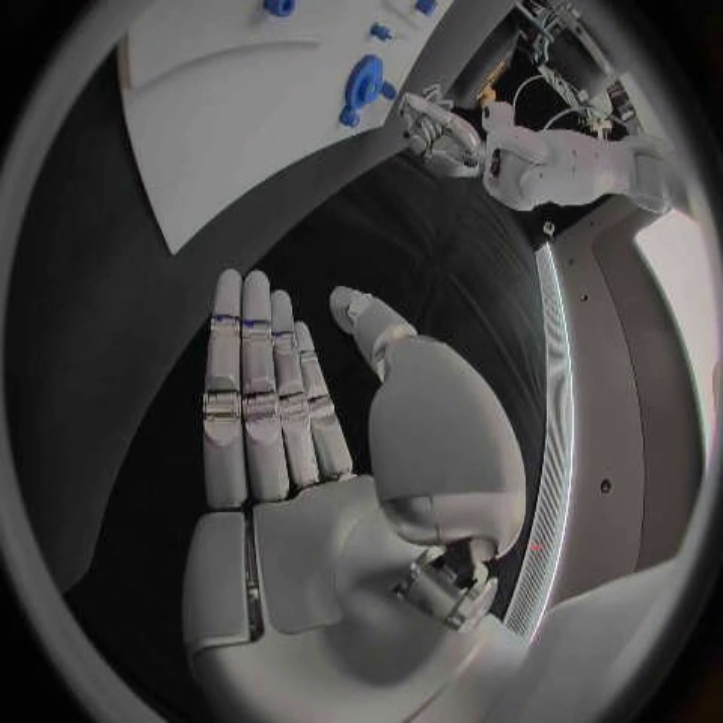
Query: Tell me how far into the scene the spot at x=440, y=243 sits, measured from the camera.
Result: The spot at x=440, y=243 lies at roughly 1.040 metres from the camera.
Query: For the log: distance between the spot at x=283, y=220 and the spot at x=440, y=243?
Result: Straight-line distance, the spot at x=283, y=220 to the spot at x=440, y=243: 1.052 metres.
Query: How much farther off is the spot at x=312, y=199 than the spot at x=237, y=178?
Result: How much farther the spot at x=312, y=199 is than the spot at x=237, y=178 from the camera: 0.165 metres.
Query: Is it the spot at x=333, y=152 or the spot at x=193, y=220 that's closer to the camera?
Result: Of the spot at x=333, y=152 and the spot at x=193, y=220, nearest the camera position is the spot at x=193, y=220.
